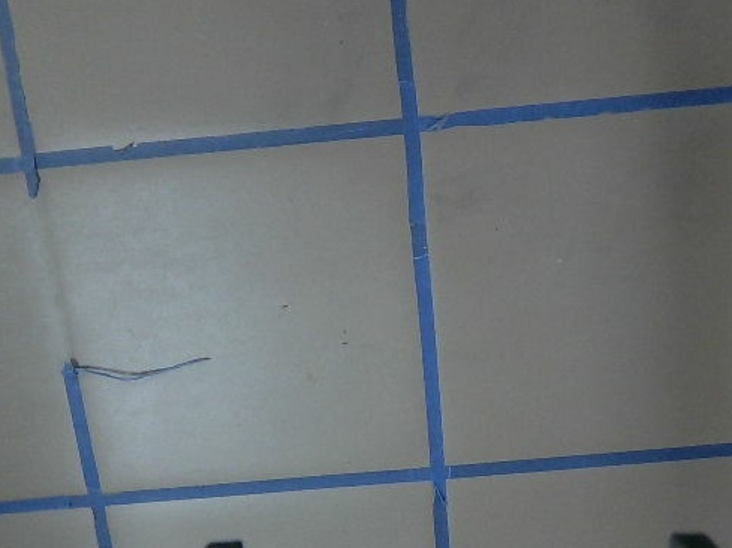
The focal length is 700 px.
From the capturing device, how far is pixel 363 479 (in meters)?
0.490

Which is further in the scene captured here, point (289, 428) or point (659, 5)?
point (289, 428)

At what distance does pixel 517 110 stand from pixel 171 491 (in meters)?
0.354

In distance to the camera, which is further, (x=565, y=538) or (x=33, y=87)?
(x=565, y=538)

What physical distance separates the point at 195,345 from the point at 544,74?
0.946ft

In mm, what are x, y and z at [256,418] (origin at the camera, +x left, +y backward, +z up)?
(76, -486, -101)

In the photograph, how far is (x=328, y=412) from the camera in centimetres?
48.2

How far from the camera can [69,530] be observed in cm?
51.0

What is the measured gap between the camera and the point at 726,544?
484mm

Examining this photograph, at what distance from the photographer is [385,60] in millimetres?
438

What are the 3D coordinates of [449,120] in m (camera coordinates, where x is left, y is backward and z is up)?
(-0.053, -0.442, 0.097)

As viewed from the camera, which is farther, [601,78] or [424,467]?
[424,467]

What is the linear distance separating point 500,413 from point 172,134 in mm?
286

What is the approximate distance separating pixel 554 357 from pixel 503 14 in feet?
0.731

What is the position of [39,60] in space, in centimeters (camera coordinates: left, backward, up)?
(20.3, -45.0, 13.3)

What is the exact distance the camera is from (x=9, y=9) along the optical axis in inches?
17.52

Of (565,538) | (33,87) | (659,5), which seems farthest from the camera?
(565,538)

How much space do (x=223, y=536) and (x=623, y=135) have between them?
39.1cm

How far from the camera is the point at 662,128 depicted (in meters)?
0.435

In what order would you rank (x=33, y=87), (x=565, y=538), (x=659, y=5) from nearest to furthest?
(x=659, y=5) → (x=33, y=87) → (x=565, y=538)

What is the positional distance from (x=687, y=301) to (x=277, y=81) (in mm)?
303

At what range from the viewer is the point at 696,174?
0.439 meters

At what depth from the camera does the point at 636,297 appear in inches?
17.93
